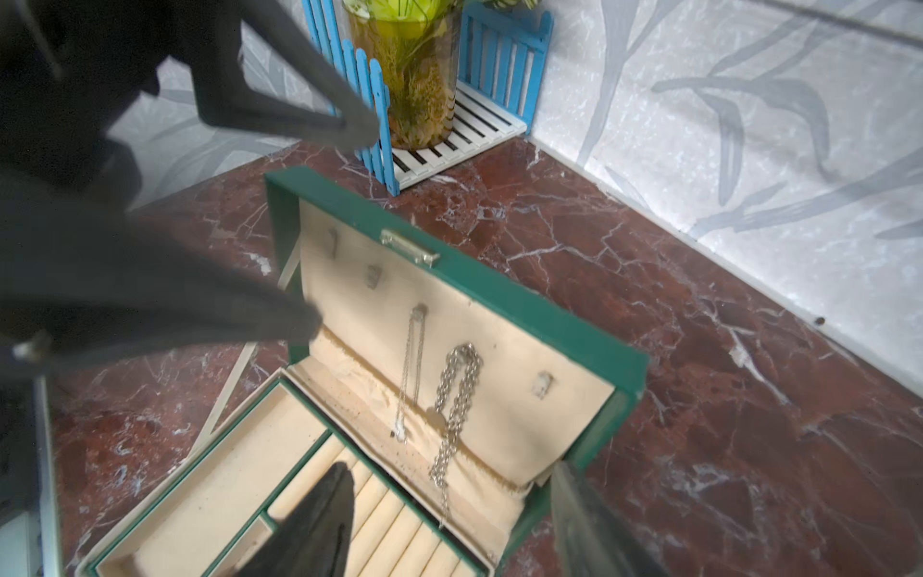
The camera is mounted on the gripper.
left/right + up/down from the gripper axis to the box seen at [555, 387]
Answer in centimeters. Right by 5.2 cm, down by 2.7 cm.
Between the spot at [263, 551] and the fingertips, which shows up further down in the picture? The spot at [263, 551].
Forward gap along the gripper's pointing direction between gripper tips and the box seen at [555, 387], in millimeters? Roughly 65 mm.
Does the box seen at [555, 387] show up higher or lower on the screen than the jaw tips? Higher.
